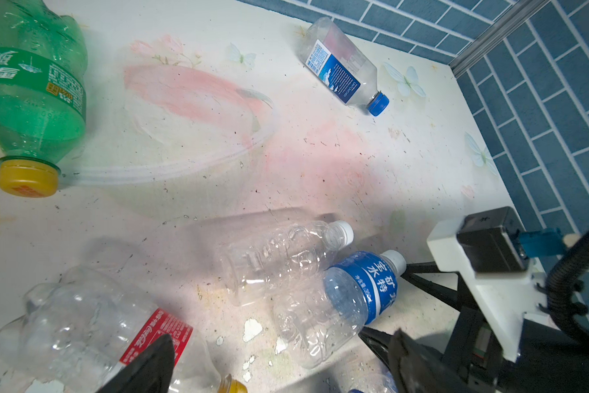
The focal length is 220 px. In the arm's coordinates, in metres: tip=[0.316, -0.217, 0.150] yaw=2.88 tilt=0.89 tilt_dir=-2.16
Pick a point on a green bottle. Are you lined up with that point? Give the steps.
Green bottle: at (30, 94)
Spot straight below the gripper: (224, 321)
Offset right in the picture ≈ -0.162 m
Offset up in the picture ≈ 0.149 m
Picture right, in the arm's axes = (cos(yaw), sin(yaw)) = (cos(2.88), sin(2.88)) = (-0.966, 0.259)
Picture up, in the arm's axes = (-sin(yaw), cos(yaw)) = (-0.259, -0.966)
Move = offset right * picture right + offset up * picture up = -0.162 * (-0.966, 0.259) + 0.149 * (-0.259, -0.966) = (0.118, -0.186) m
New position = tip + move = (0.316, -0.217) + (0.118, -0.186) = (0.434, -0.403) m
Length of the move = sqrt(0.118^2 + (-0.186)^2) = 0.220 m
Lined up (within 0.02 m)? 0.220 >= 0.02, so no
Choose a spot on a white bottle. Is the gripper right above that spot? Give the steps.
White bottle: at (329, 53)
Spot straight below the gripper: (224, 321)
Offset right in the picture ≈ 0.116 m
Offset up in the picture ≈ 0.343 m
Picture right, in the arm's axes = (cos(yaw), sin(yaw)) = (cos(2.88), sin(2.88)) = (-0.966, 0.259)
Picture up, in the arm's axes = (-sin(yaw), cos(yaw)) = (-0.259, -0.966)
Move = offset right * picture right + offset up * picture up = 0.116 * (-0.966, 0.259) + 0.343 * (-0.259, -0.966) = (-0.201, -0.301) m
New position = tip + move = (0.316, -0.217) + (-0.201, -0.301) = (0.115, -0.518) m
Length of the move = sqrt((-0.201)^2 + (-0.301)^2) = 0.362 m
Lined up (within 0.02 m)? 0.362 >= 0.02, so no
